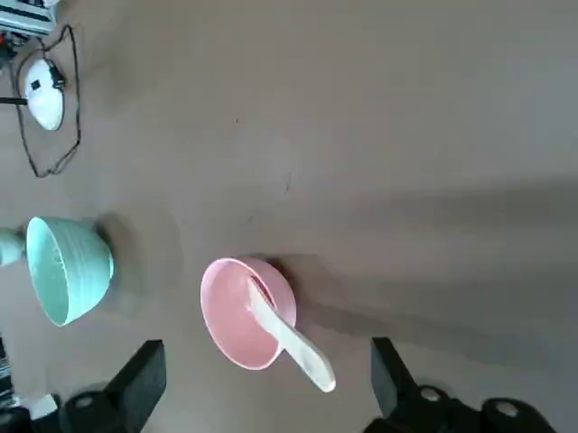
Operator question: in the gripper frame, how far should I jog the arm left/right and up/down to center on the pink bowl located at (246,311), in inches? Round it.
To center the pink bowl located at (246,311) on the tool axis, the gripper moves 2 inches left and 3 inches down.

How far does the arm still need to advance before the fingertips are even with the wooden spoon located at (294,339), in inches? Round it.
4 inches more.

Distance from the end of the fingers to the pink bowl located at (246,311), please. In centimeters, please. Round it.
The pink bowl located at (246,311) is 27 centimeters away.

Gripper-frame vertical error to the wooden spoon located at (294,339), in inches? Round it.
For the arm to point straight at the wooden spoon located at (294,339), its up/down shift in the end effector's frame is 2 inches down.

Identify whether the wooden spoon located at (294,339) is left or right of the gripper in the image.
right

